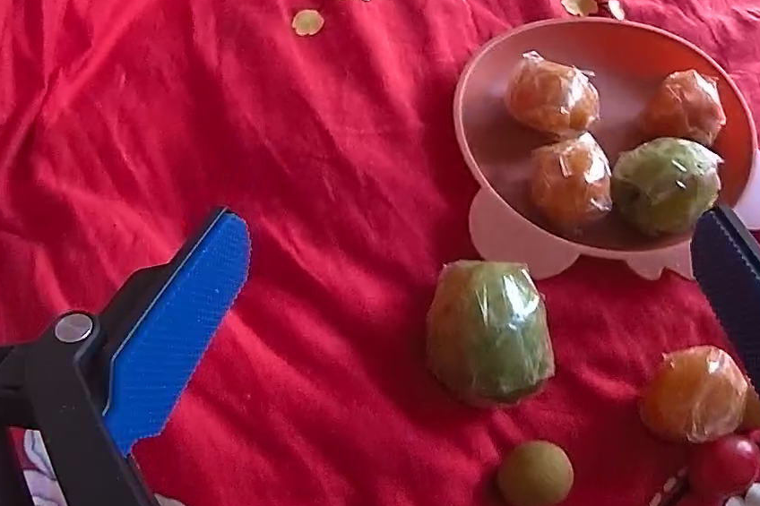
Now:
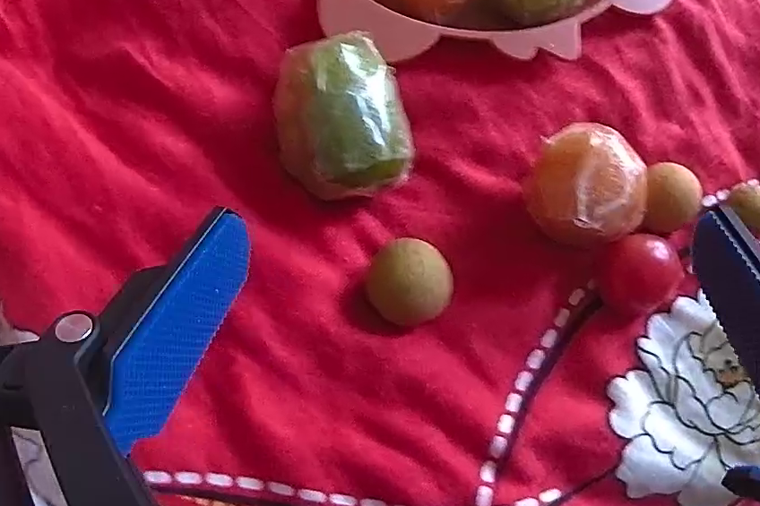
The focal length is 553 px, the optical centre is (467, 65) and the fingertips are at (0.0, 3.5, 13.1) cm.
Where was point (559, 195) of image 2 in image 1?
[675, 413]
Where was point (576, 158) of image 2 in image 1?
[694, 383]
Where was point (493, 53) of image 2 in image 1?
[625, 272]
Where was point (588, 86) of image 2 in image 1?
[702, 300]
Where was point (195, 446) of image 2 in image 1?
out of view
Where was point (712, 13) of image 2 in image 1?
out of view
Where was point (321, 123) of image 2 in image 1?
[482, 352]
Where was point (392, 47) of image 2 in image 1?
[538, 265]
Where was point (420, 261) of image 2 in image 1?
[549, 460]
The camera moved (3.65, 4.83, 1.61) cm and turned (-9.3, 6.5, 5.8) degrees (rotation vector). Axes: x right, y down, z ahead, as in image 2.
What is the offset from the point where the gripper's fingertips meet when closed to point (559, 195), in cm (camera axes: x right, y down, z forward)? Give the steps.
Same point in image 1: (675, 413)
Lens distortion: too large to triangulate
Depth by eye ~ 16.6 cm
Right of the camera = (x - centre x) * depth / focal length = (559 - 467) * 16.6 / 553 = 2.8 cm
Down from the camera = (y - centre y) * depth / focal length = (195 - 65) * 16.6 / 553 = 3.9 cm
Offset = (right, down, depth) - fingertips = (2.8, 3.9, 16.6) - (0.0, 3.5, 13.1) = (2.8, 0.4, 3.5) cm
Between the fingers? no
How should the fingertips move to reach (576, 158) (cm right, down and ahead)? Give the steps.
Same point in image 1: (694, 383)
Lens distortion: too large to triangulate
Depth by eye ~ 17.0 cm
Right of the camera = (x - centre x) * depth / focal length = (576 - 467) * 17.0 / 553 = 3.4 cm
Down from the camera = (y - centre y) * depth / focal length = (158 - 65) * 17.0 / 553 = 2.9 cm
Offset = (right, down, depth) - fingertips = (3.4, 2.9, 17.0) - (0.0, 3.5, 13.1) = (3.4, -0.6, 3.9) cm
Between the fingers? no
